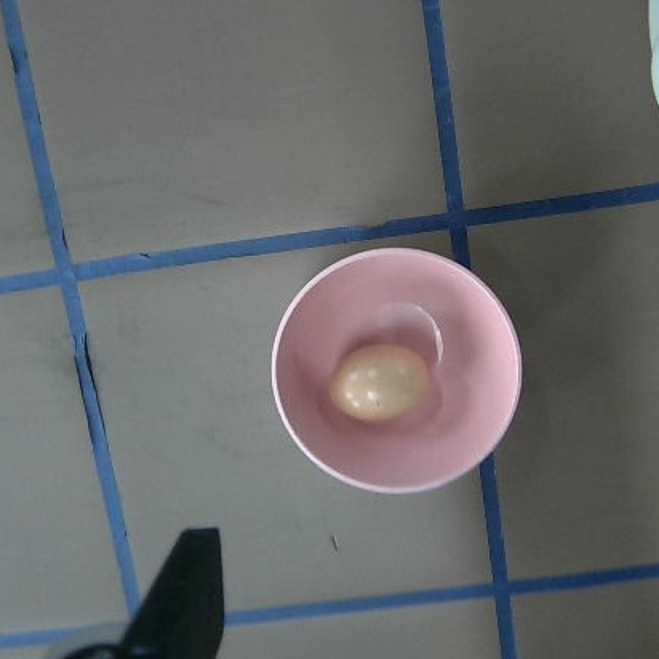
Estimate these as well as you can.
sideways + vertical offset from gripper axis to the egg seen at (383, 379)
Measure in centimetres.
The gripper should go 1.4 centimetres to the left and 2.8 centimetres down.
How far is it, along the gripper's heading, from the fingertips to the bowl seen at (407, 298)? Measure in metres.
Close to 0.279 metres.
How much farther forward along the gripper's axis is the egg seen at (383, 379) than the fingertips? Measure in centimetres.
About 25.6 centimetres along the axis.
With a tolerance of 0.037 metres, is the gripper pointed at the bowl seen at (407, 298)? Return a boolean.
True
